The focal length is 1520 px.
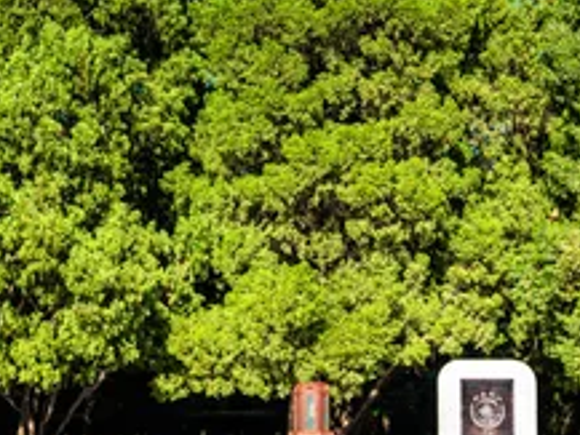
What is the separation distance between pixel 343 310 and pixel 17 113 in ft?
22.4

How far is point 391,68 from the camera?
2966 cm

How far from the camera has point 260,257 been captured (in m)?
28.3

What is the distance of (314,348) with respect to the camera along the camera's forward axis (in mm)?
27312

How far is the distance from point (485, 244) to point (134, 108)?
7.22 meters

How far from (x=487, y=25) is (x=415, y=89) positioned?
8.30ft

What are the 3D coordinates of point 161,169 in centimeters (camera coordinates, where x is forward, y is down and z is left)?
(3088, -98, 259)

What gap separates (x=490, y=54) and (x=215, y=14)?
5559 millimetres

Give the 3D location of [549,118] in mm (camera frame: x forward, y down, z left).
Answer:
(30474, -1994, -5229)

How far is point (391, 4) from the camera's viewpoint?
96.0 ft

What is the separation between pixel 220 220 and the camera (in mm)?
28899

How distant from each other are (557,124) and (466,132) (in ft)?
6.54

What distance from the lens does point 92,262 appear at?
26.2 m

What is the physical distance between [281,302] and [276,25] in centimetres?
583

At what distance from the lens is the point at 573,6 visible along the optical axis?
29.0 metres

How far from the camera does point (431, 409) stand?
37398mm

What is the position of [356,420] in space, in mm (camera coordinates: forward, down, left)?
(29330, 3901, -1289)

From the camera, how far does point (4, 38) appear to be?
1150 inches
